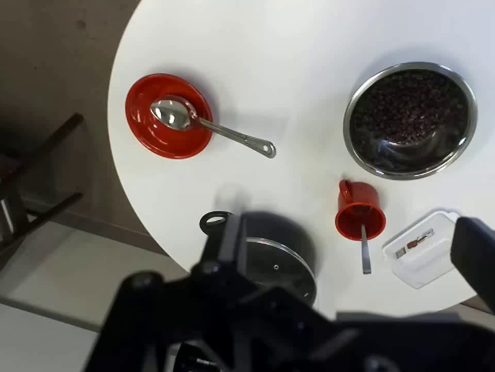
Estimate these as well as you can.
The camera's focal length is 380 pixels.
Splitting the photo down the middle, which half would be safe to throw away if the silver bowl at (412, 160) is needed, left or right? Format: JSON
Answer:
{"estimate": "left"}
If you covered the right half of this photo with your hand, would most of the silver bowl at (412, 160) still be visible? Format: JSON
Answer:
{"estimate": "no"}
